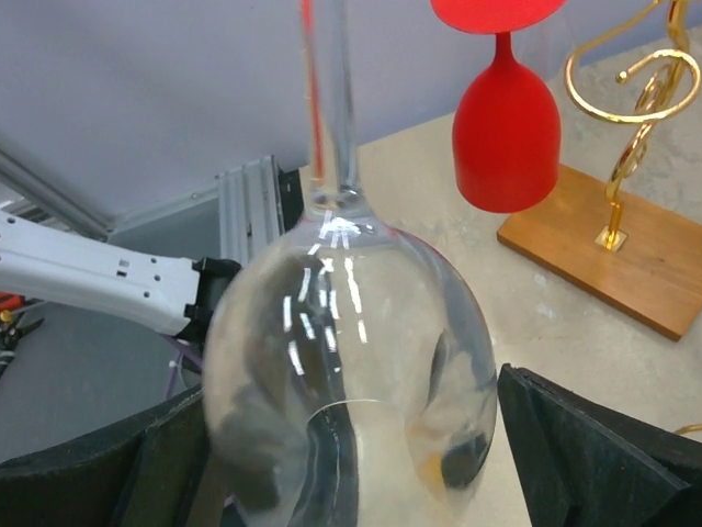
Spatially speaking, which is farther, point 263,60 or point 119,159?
point 119,159

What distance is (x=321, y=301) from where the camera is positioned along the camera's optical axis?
8.7 cm

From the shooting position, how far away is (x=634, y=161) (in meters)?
0.39

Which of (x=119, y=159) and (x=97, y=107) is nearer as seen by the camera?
(x=97, y=107)

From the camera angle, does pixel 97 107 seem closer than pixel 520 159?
No

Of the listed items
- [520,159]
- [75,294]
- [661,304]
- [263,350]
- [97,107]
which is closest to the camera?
[263,350]

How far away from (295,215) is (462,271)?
0.26 m

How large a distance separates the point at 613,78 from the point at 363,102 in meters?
0.34

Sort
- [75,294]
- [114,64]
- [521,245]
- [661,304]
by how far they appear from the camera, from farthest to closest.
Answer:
[114,64] > [521,245] > [661,304] > [75,294]

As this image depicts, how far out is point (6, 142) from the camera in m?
0.64

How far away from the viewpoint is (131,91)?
607 millimetres

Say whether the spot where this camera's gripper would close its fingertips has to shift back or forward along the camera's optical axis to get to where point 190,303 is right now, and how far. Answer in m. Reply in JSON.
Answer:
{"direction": "forward", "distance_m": 0.300}

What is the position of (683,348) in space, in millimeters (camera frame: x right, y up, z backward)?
(320, -82, -433)

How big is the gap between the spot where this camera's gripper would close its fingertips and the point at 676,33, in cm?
28.3

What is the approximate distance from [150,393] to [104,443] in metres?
0.58

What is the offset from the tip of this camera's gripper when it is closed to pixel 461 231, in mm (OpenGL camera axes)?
(127, 67, -426)

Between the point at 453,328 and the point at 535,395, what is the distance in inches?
1.19

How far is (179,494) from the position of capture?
0.09 m

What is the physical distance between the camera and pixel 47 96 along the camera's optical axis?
1.965 ft

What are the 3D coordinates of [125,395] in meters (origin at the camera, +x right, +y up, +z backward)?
(-0.285, -0.168, -0.618)

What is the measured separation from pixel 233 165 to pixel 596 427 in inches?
27.94

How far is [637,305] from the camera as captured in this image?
1.471 feet

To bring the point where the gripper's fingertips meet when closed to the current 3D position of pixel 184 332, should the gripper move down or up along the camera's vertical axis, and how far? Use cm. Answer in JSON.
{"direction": "down", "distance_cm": 3.7}

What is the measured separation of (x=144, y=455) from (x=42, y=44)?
0.62 metres

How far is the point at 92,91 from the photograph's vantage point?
0.60m

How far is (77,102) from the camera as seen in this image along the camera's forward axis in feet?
2.01

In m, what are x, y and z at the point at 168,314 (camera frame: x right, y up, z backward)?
(-0.163, -0.046, -0.435)
